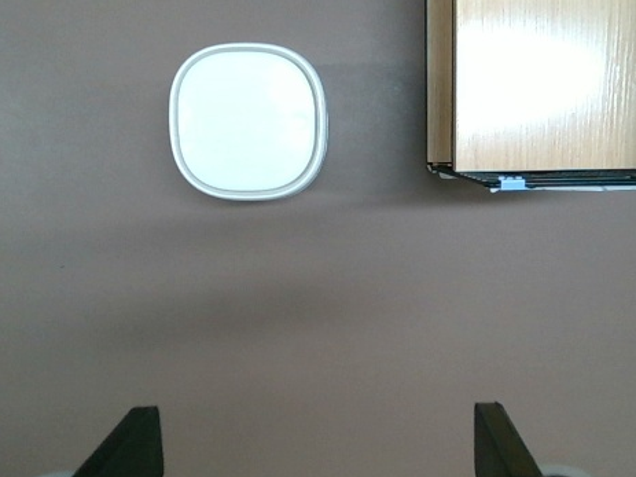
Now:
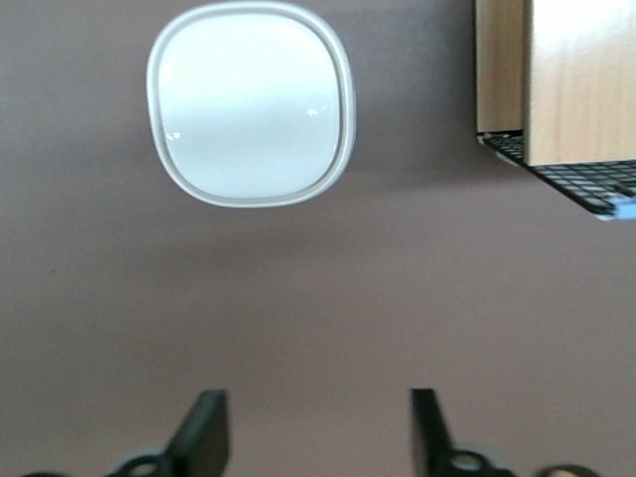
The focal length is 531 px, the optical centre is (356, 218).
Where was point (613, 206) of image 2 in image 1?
[499, 182]
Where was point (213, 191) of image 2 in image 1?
[211, 183]
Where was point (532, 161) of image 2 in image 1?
[457, 168]
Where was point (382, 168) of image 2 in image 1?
[350, 189]
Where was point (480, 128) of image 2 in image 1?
[429, 159]
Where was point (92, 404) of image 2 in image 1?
[81, 392]
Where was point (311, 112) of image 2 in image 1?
[293, 125]
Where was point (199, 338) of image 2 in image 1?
[184, 333]
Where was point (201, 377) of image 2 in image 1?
[182, 369]
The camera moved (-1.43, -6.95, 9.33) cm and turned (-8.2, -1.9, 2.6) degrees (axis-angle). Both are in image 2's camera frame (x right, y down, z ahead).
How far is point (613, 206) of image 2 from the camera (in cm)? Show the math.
Same point in image 1: (499, 182)
Lens distortion: small
Without the rotation = (499, 182) rotated by (8.2, 1.9, -2.6) degrees = (518, 97)
Disparity in y = 97 - 206 = -109 px
Pixels from centre = 97 - 218 = -121 px
Depth = (focal length * move down - pixels from centre * move ahead) / disparity = (531 * (-6.95) - (-121) * 9.33) / (-109) = (-3690.45 - (-1128.93)) / (-109) = -2561.52 / (-109) = 23.5 cm
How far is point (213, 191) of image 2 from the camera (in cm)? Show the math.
Same point in image 1: (211, 183)
Lens distortion: small
Without the rotation = (211, 183) rotated by (8.2, 1.9, -2.6) degrees = (224, 112)
Disparity in y = 112 - 191 = -79 px
Pixels from centre = 112 - 218 = -106 px
Depth = (focal length * move down - pixels from centre * move ahead) / disparity = (531 * (-6.95) - (-106) * 9.33) / (-79) = (-3690.45 - (-988.98)) / (-79) = -2701.47 / (-79) = 34.2 cm
